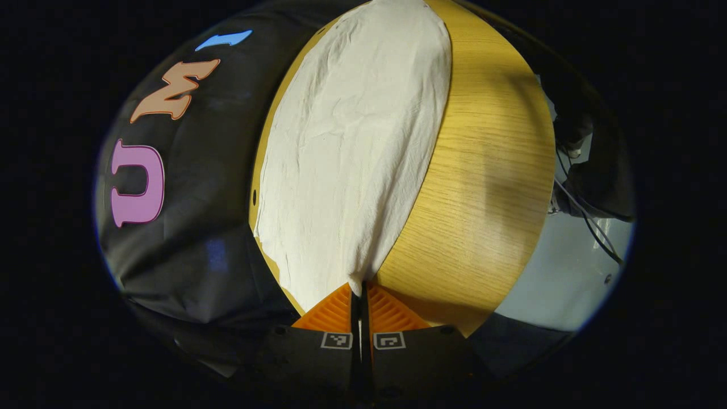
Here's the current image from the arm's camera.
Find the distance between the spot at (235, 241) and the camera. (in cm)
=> 54.2cm
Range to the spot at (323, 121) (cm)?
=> 18.3cm
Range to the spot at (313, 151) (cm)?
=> 19.6cm
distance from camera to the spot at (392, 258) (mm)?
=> 121mm
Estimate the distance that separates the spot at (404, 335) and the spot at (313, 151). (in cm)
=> 20.8cm
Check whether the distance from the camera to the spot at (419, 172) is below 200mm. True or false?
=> True
